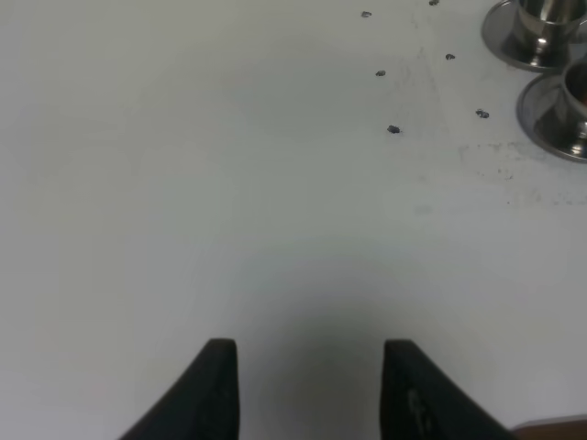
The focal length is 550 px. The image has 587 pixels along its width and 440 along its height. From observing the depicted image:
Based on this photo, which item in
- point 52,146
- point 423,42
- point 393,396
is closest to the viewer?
point 393,396

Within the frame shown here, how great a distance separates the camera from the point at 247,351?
1.206 feet

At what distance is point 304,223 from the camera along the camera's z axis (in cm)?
41.9

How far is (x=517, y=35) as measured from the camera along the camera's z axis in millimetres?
504

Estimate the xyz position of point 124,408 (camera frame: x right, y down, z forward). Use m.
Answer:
(-0.109, 0.116, 0.351)

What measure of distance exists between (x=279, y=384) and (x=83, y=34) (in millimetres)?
388

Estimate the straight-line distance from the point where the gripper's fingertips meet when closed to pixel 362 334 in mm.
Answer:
255

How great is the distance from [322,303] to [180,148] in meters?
0.180

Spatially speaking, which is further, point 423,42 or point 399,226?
point 423,42

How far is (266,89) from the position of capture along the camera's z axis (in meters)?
0.493

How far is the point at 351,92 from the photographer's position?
489 millimetres

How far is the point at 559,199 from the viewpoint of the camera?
424mm

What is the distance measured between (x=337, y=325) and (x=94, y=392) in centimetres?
16.1

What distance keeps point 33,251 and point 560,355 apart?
37.2 cm

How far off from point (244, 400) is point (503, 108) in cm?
31.8

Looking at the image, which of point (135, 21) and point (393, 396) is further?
point (135, 21)

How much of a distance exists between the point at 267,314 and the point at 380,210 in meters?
0.118

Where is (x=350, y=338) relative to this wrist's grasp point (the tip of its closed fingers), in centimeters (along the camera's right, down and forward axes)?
(3.1, 4.6, 24.6)

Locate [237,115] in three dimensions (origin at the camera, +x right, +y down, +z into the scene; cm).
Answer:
(-5.3, -9.3, 47.8)

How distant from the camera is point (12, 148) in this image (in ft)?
1.524

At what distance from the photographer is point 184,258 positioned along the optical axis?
405 millimetres

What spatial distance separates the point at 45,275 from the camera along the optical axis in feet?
1.318

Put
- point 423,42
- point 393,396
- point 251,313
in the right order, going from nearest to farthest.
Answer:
point 393,396, point 251,313, point 423,42

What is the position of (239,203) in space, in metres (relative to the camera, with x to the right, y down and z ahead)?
(-0.046, -0.016, 0.430)

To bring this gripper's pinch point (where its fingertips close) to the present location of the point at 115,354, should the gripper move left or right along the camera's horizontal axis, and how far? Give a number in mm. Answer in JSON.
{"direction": "left", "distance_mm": 124}

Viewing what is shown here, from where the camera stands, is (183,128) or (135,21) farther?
(135,21)

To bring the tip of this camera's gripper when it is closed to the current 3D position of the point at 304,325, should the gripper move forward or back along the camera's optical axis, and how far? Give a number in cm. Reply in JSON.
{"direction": "forward", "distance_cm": 25.2}
